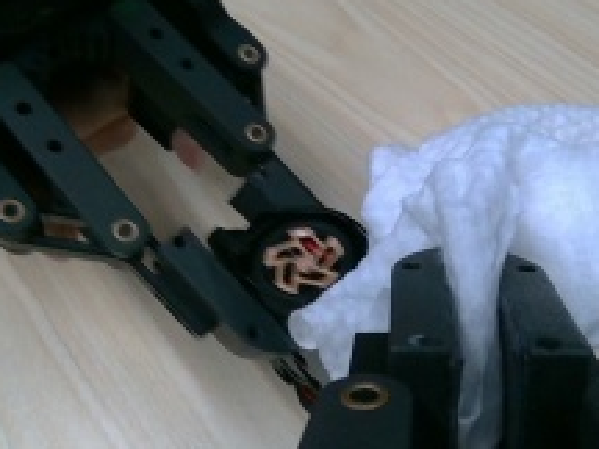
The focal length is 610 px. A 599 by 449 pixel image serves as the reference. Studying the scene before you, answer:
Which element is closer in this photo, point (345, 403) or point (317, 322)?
point (345, 403)

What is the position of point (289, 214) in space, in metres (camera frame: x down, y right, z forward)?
(-0.002, -0.002, 0.141)

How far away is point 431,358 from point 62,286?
17.9cm

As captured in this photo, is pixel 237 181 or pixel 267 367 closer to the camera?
pixel 267 367

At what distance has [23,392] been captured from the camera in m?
0.20

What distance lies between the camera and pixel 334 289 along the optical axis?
10.3cm

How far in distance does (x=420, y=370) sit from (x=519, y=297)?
0.84 inches

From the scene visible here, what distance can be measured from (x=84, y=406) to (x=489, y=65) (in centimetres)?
20.4

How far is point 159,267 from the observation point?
5.79 inches

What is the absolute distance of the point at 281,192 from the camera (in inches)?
5.98

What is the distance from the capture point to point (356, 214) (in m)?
0.22

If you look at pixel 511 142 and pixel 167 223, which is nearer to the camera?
pixel 511 142

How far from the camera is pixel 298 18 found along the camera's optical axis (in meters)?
0.30

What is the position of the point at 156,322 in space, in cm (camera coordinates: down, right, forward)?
(3.2, -4.5, 20.5)

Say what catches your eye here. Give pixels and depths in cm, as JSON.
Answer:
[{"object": "white wet wipe", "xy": [536, 200], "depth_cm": 10.0}]

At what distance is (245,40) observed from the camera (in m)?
0.17

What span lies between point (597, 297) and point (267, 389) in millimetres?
113

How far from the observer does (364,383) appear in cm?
6.9
